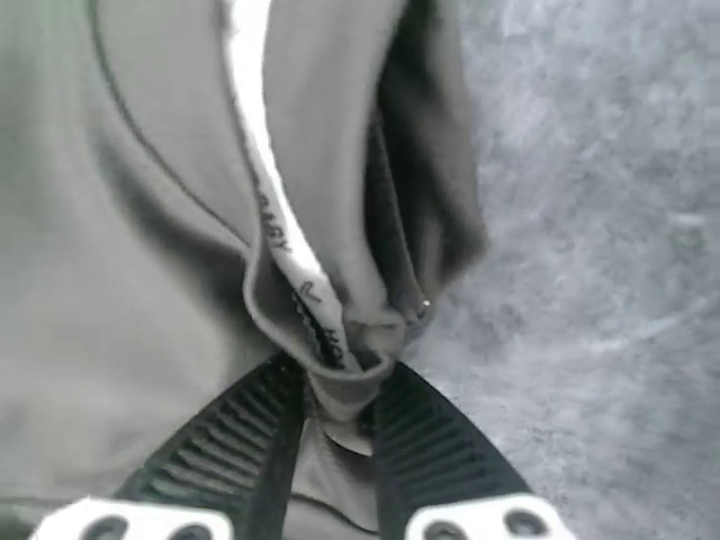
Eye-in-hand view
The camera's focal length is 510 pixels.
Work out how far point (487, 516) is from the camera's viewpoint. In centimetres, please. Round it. I'd estimate 8 cm.
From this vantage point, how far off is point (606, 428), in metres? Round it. About 0.13 m.
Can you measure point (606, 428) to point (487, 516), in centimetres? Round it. About 7 cm, straight-line.
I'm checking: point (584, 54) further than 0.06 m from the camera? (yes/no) yes
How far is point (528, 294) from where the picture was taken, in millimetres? Its depth is about 114 mm.
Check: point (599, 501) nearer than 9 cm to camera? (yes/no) no
